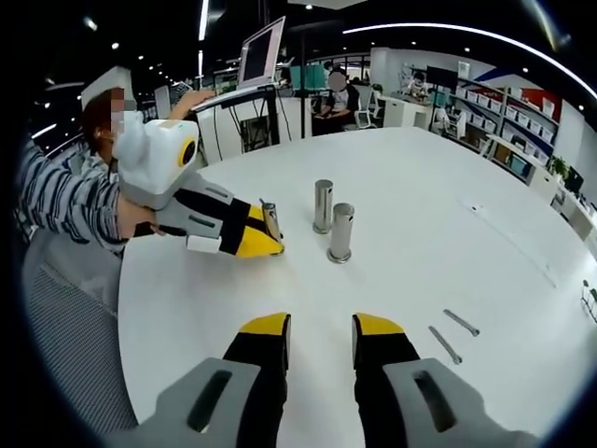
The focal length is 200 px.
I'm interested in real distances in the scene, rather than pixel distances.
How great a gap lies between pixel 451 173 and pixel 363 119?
2.116m

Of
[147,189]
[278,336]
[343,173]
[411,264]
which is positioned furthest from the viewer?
[343,173]

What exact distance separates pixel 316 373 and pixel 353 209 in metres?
0.142

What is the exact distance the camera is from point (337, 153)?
0.448m

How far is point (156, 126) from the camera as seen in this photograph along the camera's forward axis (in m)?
0.101

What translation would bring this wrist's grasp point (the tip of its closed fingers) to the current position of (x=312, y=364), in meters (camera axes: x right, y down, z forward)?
(-0.003, 0.046, 0.004)

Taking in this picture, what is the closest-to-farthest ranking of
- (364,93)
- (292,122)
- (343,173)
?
1. (343,173)
2. (292,122)
3. (364,93)

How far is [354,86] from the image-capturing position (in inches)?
79.19

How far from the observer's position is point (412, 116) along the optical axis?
265.6 cm

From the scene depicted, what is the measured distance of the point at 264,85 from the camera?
1.401 ft

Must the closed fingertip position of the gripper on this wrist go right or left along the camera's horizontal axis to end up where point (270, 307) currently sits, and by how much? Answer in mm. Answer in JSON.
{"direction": "left", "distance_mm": 41}

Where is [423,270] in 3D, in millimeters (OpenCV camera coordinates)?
(128, 47, 193)

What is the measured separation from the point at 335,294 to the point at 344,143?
45.5 cm

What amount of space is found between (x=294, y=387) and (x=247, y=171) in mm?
384

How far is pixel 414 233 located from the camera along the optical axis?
238mm

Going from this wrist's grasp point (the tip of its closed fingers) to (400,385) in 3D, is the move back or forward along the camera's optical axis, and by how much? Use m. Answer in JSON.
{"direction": "back", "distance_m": 0.083}

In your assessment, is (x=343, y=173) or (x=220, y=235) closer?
(x=220, y=235)

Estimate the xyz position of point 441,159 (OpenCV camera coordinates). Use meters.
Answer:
(0.390, -0.205, 0.468)

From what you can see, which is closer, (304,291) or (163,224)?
(163,224)

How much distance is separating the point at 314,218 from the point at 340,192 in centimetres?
7.9

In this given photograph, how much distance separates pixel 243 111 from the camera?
159.9 centimetres

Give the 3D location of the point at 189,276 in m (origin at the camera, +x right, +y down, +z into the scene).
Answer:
(-0.139, 0.056, 0.192)

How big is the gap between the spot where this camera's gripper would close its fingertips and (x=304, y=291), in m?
0.058

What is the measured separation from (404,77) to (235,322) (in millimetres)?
6004

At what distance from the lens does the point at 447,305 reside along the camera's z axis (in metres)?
0.157

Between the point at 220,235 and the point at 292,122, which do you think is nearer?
the point at 220,235

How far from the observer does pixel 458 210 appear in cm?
27.8
